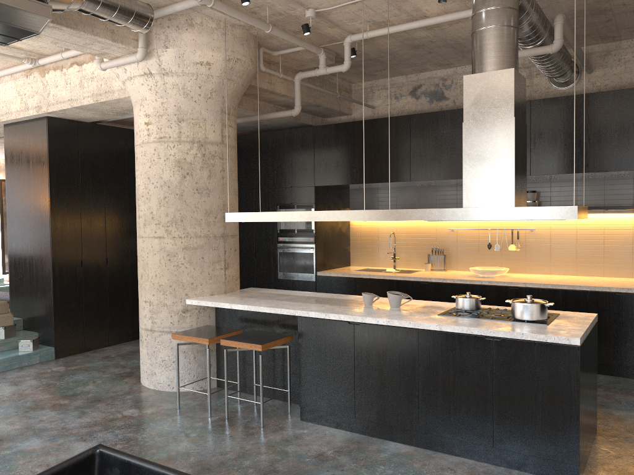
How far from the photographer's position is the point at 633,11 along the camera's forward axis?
560 cm

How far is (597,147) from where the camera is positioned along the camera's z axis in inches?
229

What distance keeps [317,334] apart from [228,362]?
143cm

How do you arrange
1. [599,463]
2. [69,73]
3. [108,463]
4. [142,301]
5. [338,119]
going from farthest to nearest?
1. [338,119]
2. [69,73]
3. [142,301]
4. [599,463]
5. [108,463]

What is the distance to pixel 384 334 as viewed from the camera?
4.21m

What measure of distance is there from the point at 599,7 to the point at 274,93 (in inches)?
147

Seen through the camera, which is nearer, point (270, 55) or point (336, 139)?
point (270, 55)

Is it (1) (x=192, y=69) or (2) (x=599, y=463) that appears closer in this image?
(2) (x=599, y=463)

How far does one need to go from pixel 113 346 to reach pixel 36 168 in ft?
8.36

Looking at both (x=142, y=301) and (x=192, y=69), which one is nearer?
(x=192, y=69)

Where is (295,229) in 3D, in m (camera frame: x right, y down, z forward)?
(-0.32, -0.12, 7.99)

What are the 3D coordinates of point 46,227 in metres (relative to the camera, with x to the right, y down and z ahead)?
(-3.36, -0.13, 6.83)

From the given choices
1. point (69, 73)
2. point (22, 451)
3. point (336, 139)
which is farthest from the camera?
point (336, 139)

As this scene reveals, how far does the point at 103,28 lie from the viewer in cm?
480

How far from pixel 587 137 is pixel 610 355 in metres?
2.34

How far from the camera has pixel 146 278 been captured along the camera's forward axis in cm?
560

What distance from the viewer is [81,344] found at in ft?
23.5

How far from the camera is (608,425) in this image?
14.8 feet

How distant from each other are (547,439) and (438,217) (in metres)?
1.69

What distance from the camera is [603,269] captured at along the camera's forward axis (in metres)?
6.74

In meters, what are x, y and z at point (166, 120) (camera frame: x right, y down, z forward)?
(-1.49, -1.16, 5.42)

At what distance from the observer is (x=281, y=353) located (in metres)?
5.18

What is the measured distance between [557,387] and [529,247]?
12.9 ft
